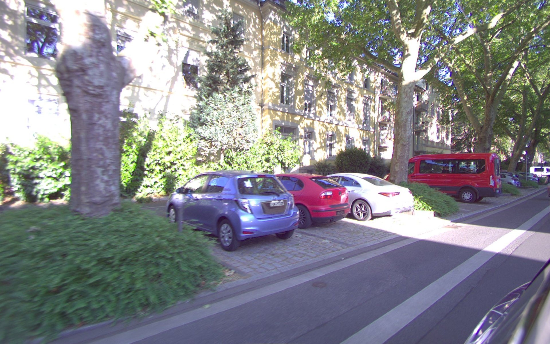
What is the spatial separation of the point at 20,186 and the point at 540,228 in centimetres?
1536

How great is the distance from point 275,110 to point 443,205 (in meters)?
12.9

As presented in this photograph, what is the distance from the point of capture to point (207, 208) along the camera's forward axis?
19.0 feet

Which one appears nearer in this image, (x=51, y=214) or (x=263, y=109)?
(x=51, y=214)

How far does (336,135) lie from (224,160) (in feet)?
48.1

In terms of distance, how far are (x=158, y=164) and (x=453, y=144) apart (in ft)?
172

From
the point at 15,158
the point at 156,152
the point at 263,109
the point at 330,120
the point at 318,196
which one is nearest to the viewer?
the point at 318,196

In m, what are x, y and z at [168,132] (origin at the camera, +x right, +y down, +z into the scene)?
(-4.61, -1.56, 12.78)

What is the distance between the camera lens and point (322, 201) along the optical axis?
7221 mm

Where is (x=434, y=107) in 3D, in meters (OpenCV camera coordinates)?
(25.28, -9.07, 43.92)

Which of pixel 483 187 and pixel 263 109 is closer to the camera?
pixel 483 187

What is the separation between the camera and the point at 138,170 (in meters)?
11.3

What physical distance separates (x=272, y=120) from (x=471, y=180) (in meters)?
12.2

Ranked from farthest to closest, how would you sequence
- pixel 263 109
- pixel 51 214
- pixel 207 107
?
1. pixel 263 109
2. pixel 207 107
3. pixel 51 214

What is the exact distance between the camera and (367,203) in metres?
8.70

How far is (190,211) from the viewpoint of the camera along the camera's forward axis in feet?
21.4

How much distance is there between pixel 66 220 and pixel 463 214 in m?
11.8

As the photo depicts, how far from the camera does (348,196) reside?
8071 millimetres

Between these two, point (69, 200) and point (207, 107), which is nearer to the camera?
point (69, 200)

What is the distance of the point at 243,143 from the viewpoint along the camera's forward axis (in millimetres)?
14199

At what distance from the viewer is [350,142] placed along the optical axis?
94.0 ft

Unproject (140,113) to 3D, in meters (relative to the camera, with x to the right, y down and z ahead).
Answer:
(-6.88, -2.82, 14.96)

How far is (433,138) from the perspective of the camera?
142 ft
